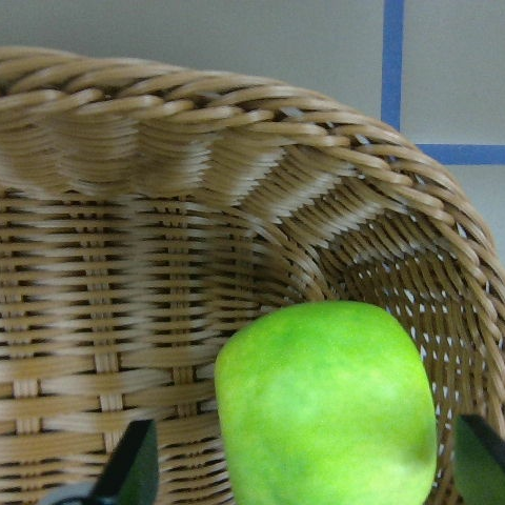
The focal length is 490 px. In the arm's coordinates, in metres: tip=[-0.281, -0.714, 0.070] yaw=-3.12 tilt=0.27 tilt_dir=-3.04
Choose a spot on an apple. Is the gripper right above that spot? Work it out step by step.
Apple: at (325, 407)
Going straight down, the gripper lands at: (302, 428)
Error right in the image ≈ 0.002 m
Error up in the image ≈ 0.013 m
Image right, in the arm's axes = (cos(yaw), sin(yaw)) = (cos(-3.12), sin(-3.12)) = (-1.000, -0.022)
Image up, in the arm's axes = (-sin(yaw), cos(yaw)) = (0.022, -1.000)
Move = error right × image right + error up × image up = 0.002 × (-1.000, -0.022) + 0.013 × (0.022, -1.000) = (-0.002, -0.013) m
Goal = tip + move = (-0.281, -0.714) + (-0.002, -0.013) = (-0.283, -0.727) m
Distance to move = √((-0.002)² + (-0.013)²) = 0.013 m
Lined up (within 0.02 m)? 0.013 < 0.02, so yes
